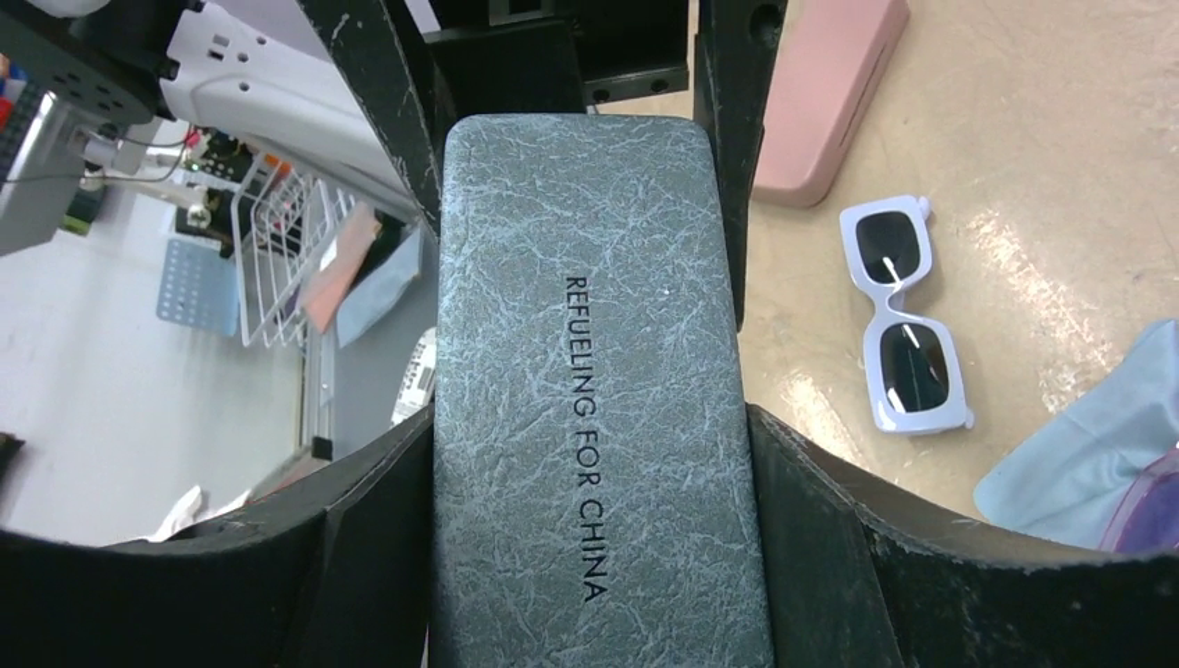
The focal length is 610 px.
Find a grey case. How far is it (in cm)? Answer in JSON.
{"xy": [599, 546], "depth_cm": 11.7}
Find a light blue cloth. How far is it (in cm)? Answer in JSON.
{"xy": [1050, 494], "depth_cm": 28.7}
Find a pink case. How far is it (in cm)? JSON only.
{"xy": [837, 48], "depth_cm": 41.2}
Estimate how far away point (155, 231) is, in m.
2.615
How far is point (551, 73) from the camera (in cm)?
18.2
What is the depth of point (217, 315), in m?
2.466
